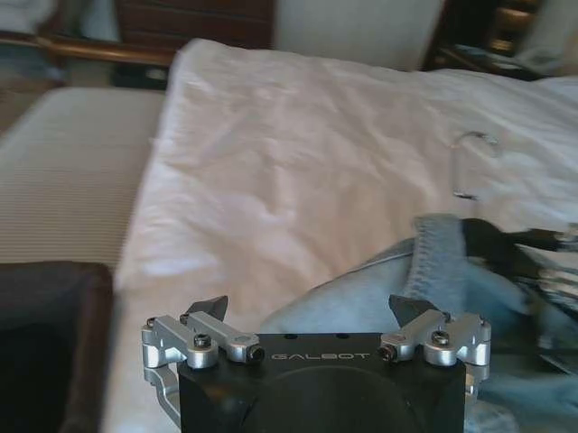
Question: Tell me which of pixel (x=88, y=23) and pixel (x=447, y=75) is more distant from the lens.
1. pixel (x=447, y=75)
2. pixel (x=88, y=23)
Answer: 2.

